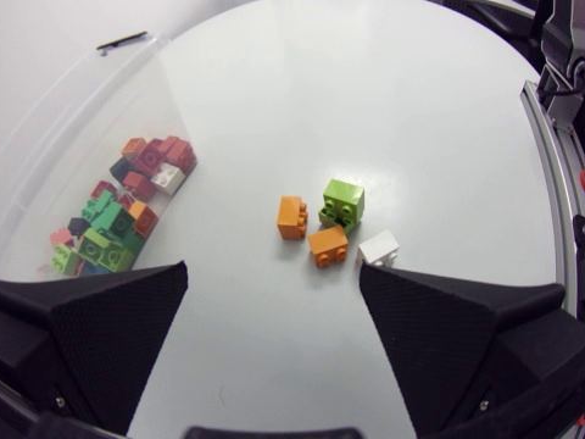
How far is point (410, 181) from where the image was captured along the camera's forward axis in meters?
0.289

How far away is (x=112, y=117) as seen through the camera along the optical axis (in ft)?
0.640

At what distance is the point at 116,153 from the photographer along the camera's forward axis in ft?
0.706

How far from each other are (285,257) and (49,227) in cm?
22.2

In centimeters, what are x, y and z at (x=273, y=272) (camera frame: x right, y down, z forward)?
(-1.8, 5.1, 26.3)

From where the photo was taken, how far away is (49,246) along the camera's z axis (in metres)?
0.168

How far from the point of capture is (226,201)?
0.311 m

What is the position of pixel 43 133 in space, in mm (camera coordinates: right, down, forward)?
(-318, -104, 233)

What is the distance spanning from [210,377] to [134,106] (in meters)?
0.265

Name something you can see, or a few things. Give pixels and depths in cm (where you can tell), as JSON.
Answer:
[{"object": "green brick", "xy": [344, 203], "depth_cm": 22.7}, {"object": "clear open-topped container", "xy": [53, 134]}, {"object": "white brick", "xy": [379, 249], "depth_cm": 22.6}, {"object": "orange brick", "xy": [290, 216], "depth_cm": 25.3}]

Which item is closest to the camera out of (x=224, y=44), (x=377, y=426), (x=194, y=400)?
(x=377, y=426)

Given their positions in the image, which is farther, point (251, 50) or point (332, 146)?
point (251, 50)

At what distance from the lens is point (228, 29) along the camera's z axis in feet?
1.931

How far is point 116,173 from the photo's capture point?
224mm

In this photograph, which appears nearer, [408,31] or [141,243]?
[141,243]

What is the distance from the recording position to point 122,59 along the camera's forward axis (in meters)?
0.244

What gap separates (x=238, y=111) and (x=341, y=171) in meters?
0.195

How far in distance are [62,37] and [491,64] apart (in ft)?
3.020
